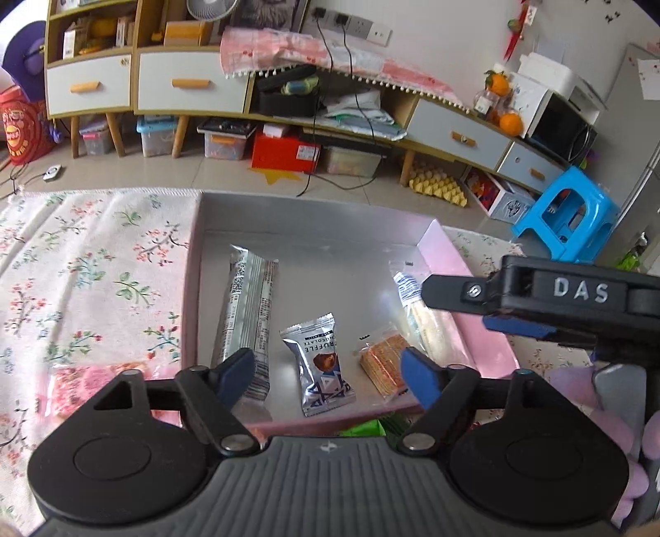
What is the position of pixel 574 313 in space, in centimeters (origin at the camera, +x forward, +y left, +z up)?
(7.1, -7.6, -1.0)

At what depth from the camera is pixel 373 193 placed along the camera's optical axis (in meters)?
1.07

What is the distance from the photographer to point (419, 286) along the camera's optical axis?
27.0 cm

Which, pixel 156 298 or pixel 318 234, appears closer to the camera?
pixel 156 298

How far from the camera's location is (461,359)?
0.791 feet

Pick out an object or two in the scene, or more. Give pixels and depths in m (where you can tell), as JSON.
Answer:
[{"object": "pink snack packet", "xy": [95, 384]}, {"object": "orange cracker packet", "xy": [384, 364], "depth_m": 0.207}, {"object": "pink box", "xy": [450, 264], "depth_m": 0.305}, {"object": "long silver bar", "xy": [248, 310], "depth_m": 0.196}, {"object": "blue stool", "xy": [565, 215], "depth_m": 1.218}, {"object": "floral cloth", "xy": [95, 256], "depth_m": 0.217}]

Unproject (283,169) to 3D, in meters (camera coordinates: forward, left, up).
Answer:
(1.013, 0.150, 0.388)

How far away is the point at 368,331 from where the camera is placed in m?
0.26

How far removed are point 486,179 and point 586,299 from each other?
1.46 metres

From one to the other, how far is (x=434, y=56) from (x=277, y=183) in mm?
854

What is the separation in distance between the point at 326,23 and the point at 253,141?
1.745ft

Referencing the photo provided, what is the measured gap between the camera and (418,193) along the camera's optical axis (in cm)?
117.1

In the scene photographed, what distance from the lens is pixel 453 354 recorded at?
23.9 cm

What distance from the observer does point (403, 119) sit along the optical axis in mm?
948

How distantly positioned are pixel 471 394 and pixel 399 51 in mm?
1308

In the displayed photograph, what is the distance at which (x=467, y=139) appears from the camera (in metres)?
0.99

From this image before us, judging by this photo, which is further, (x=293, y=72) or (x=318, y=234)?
(x=293, y=72)

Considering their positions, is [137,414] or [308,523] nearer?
[308,523]
